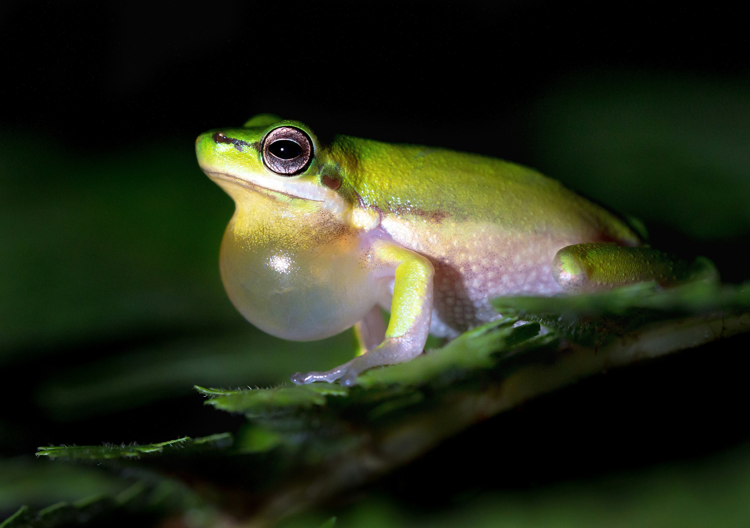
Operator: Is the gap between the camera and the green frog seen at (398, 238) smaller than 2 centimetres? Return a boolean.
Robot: False
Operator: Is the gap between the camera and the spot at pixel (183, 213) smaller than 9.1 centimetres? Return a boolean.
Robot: True
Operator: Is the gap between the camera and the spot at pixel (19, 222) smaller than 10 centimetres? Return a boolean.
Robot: True
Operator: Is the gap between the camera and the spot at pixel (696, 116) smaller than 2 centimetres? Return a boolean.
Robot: False
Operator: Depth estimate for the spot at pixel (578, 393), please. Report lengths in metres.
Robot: About 0.024 metres.
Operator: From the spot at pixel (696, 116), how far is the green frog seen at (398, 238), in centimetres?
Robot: About 2.8 centimetres.
